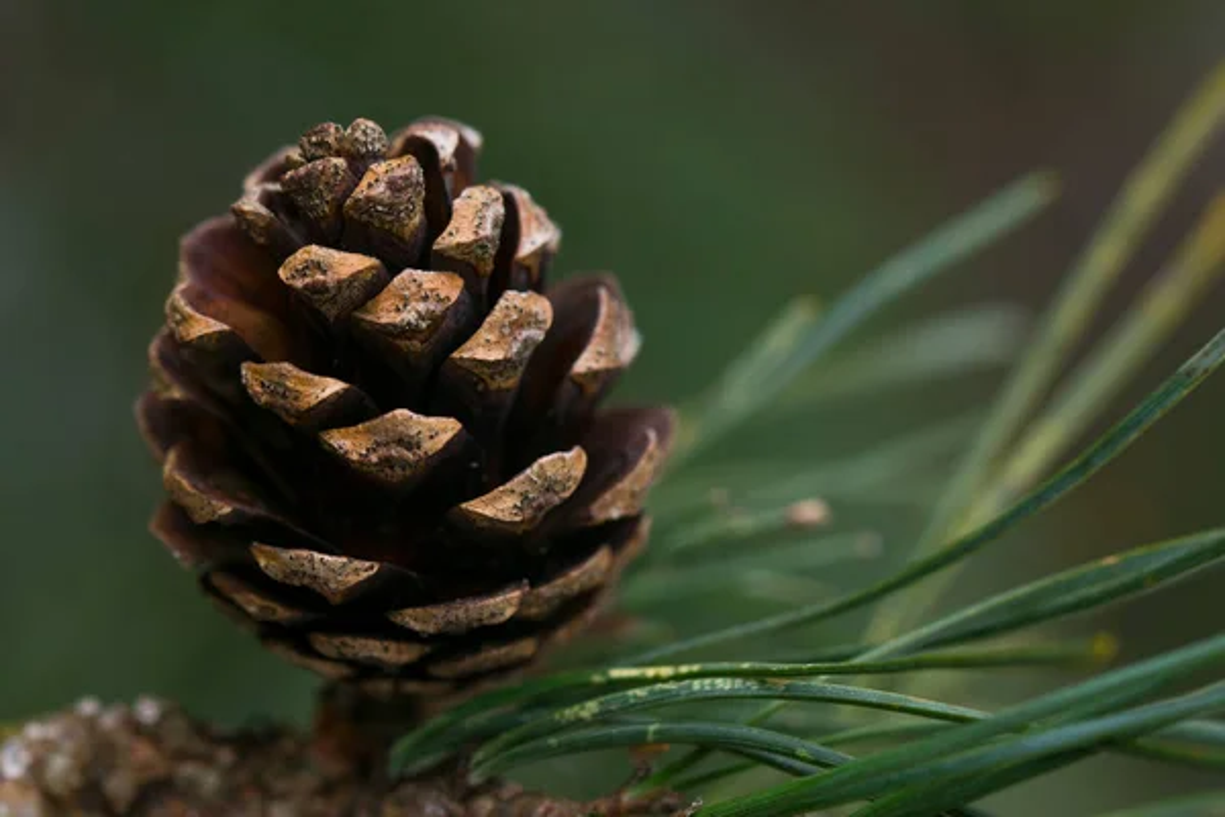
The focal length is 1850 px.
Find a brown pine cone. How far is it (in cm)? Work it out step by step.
Pixel: (397, 413)
Opposite edges: (307, 135), (482, 679)
Size in pixels = √((482 − 307)² + (679 − 135)²) = 571 px
Actual size ≈ 4.7 cm
Depth = focal length × actual size / size in pixels = 1850 × 4.7 / 571 = 15.2 cm
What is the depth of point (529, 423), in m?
0.161
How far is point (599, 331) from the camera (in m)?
0.160
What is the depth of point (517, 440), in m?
0.161
